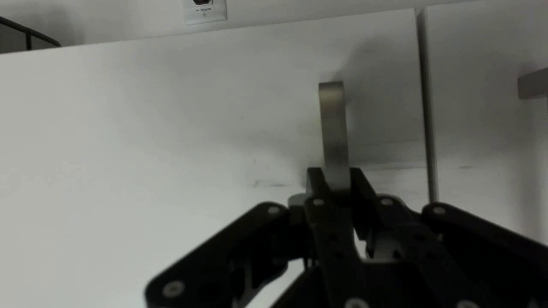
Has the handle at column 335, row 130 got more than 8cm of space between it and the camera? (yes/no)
Yes
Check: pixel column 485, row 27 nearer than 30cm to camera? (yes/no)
Yes
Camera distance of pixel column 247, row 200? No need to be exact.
19cm
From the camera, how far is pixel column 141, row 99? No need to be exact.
21cm
